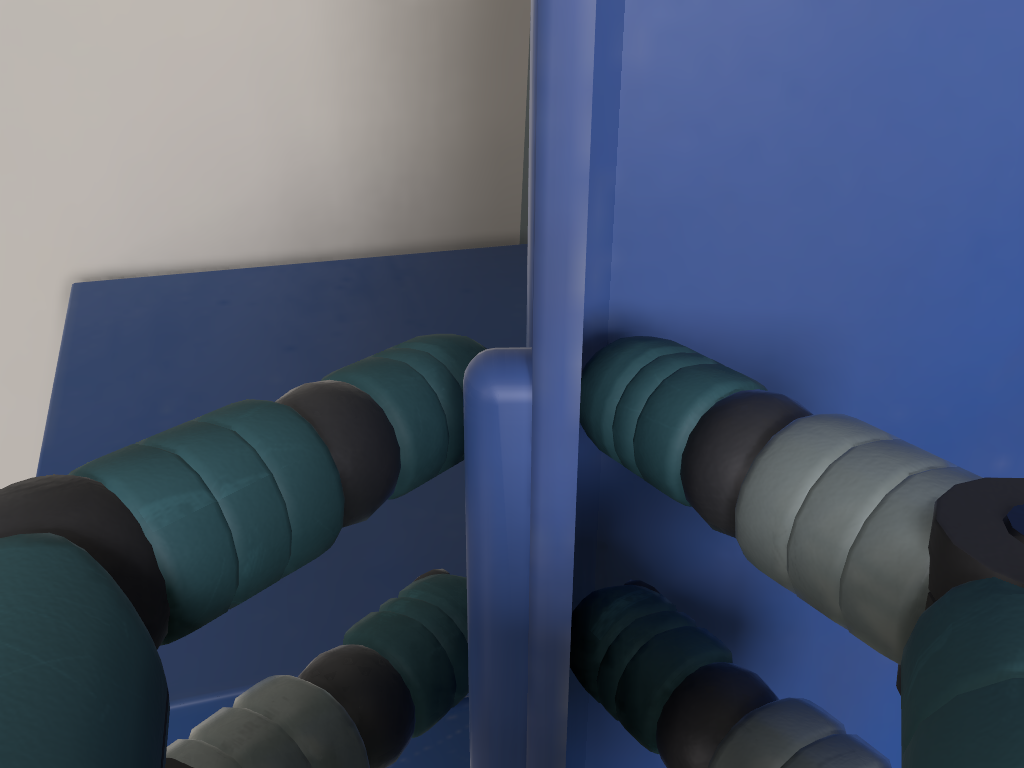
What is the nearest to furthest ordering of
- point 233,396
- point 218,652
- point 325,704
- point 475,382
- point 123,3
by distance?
point 475,382 < point 325,704 < point 218,652 < point 233,396 < point 123,3

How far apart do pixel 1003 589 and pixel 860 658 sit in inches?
4.00

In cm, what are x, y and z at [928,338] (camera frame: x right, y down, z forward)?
(6.0, -0.7, 13.6)

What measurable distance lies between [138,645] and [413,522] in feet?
0.764

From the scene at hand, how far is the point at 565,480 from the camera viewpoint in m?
0.084

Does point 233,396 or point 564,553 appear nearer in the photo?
point 564,553

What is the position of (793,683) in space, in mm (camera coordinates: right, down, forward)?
(49, 52, 163)

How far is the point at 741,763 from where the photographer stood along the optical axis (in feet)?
0.339

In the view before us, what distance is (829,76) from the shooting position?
0.393ft

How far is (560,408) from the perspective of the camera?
0.265ft

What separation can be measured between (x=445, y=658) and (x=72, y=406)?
274 millimetres

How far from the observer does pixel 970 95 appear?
121 mm

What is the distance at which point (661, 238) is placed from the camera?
0.128 meters

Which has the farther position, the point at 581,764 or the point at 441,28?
the point at 441,28

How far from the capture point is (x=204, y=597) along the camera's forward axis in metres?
0.082

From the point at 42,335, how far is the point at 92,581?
17.01 inches

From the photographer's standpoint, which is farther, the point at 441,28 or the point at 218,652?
the point at 441,28

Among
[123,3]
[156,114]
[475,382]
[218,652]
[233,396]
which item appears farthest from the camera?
[156,114]

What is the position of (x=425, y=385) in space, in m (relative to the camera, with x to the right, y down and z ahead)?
(-0.010, 0.000, 0.104)

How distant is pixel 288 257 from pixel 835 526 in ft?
1.370

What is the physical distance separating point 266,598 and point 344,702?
0.543 feet

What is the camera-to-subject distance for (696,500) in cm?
9.8

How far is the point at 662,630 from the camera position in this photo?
122 millimetres
